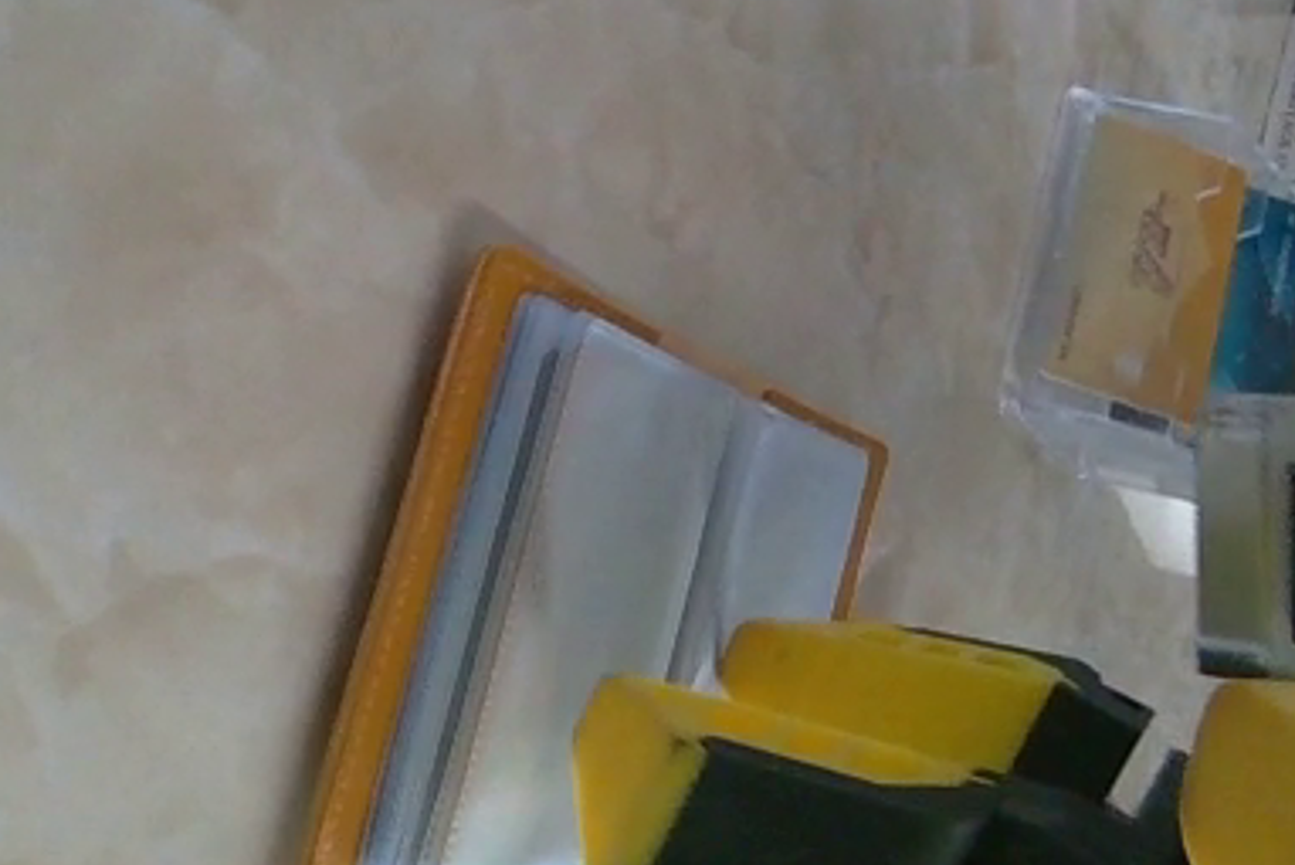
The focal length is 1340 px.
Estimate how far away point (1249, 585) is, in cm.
17.5
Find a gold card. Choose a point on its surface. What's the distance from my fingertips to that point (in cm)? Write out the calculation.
Where the fingertips would meet: pixel (521, 742), depth ≈ 9.4 cm
Gold card: pixel (1154, 225), depth ≈ 41.2 cm
Forward = object depth - fingertip depth = 41.2 - 9.4 = 31.8 cm
Right of the fingertips ≈ 19.9 cm
Down from the fingertips ≈ -4.4 cm
Total distance = sqrt(forward^2 + right^2 + down^2) = sqrt(31.8^2 + 19.9^2 + (-4.4)^2) = 37.8 cm
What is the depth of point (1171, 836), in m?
0.176
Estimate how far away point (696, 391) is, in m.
0.247
